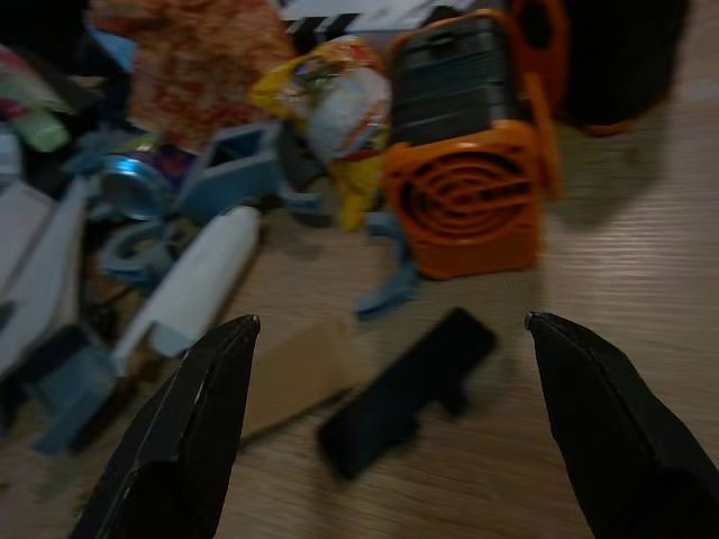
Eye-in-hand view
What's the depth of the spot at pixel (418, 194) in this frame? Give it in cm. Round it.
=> 17 centimeters.
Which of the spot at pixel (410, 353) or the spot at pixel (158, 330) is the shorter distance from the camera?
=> The spot at pixel (410, 353).
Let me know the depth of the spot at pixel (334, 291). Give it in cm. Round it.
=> 22 centimeters.
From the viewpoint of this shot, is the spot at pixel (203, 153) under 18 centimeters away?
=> No.
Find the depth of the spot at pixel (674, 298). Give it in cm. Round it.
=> 16 centimeters.
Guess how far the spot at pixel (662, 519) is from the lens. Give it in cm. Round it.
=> 6 centimeters.
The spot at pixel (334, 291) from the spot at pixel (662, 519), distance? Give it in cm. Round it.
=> 17 centimeters.
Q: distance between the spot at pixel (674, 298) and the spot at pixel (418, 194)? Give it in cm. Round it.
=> 10 centimeters.
